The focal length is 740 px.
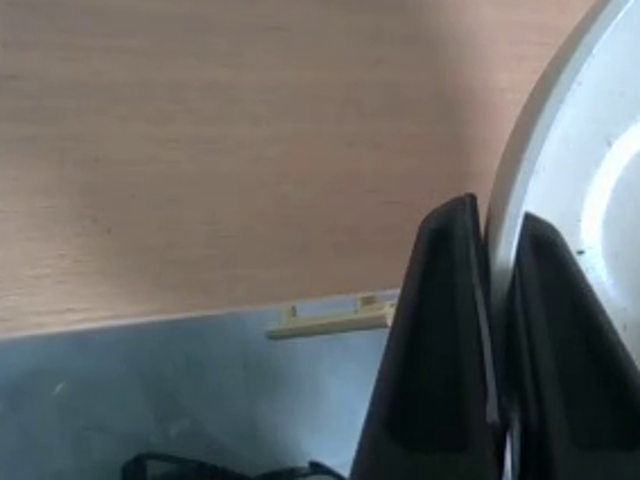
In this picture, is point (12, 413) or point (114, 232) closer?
point (114, 232)

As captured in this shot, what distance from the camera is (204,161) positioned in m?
0.18

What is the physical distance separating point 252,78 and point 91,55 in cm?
3.8

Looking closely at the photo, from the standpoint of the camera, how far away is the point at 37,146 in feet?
0.56

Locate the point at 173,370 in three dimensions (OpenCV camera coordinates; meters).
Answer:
(-0.176, 0.161, 0.946)

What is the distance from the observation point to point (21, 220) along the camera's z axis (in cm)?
16.6

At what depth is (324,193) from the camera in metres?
0.20

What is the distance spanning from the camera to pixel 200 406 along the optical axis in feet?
3.14

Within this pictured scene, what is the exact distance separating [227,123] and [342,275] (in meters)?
0.05

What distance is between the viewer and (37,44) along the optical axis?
0.17 metres

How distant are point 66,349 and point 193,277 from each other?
0.78 meters

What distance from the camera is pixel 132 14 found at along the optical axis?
18.5 cm

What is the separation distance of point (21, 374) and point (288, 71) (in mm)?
773

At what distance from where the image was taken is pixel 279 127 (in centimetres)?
19.5

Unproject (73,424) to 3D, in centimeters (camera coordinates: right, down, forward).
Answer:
(-27.8, 21.3, 89.5)

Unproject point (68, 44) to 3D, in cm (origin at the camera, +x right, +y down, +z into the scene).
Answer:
(-5.5, -4.4, 17.7)

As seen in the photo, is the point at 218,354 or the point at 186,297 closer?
the point at 186,297

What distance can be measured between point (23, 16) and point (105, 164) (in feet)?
0.12

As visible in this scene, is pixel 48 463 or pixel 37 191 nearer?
pixel 37 191

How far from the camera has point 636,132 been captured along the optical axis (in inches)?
5.43

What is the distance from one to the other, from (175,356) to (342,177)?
0.79 m
